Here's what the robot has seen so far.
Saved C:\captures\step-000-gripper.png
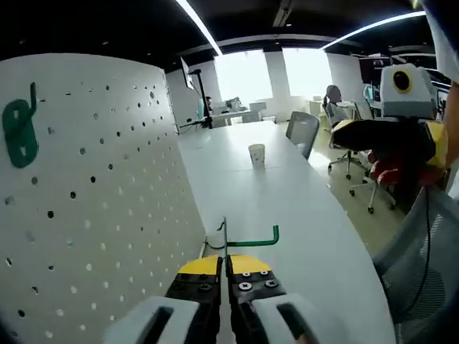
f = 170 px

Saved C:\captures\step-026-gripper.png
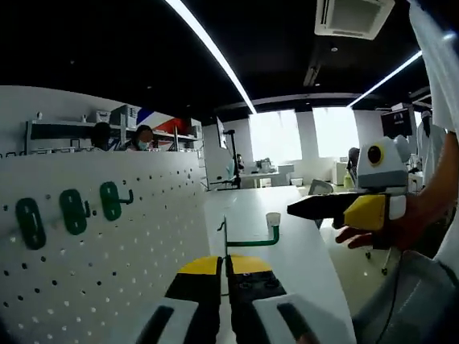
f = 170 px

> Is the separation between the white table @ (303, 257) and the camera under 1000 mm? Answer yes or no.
Yes
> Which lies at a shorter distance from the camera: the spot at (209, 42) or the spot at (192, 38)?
Looks like the spot at (209, 42).
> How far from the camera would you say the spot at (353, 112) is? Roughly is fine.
Close to 4857 mm.
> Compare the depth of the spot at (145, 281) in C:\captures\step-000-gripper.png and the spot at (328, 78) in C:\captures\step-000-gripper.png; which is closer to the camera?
The spot at (145, 281) in C:\captures\step-000-gripper.png.
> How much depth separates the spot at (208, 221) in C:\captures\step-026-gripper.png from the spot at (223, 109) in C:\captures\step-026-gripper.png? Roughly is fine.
I'd say 4450 mm.
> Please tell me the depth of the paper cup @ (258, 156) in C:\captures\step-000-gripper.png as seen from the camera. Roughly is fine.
Roughly 687 mm.
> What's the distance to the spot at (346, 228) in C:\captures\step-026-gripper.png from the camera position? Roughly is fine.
Somewhere near 189 mm.
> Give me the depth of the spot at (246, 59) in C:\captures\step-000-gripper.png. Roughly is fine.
Approximately 4598 mm.
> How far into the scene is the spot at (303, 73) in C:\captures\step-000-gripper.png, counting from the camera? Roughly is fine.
Roughly 4776 mm.
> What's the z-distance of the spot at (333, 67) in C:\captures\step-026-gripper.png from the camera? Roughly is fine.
3040 mm, roughly.
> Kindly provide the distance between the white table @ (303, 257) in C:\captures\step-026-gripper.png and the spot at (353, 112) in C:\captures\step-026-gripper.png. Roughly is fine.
My estimate is 6697 mm.
